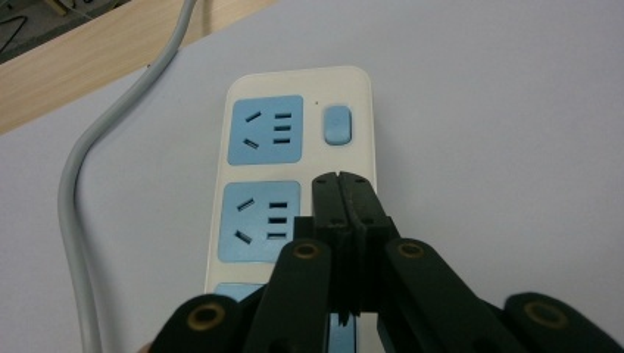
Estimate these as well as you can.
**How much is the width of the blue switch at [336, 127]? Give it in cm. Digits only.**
1.2

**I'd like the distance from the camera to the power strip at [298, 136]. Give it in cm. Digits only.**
14.2

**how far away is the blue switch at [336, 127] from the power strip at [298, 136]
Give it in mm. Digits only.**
17

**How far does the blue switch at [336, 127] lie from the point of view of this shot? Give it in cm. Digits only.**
13.9

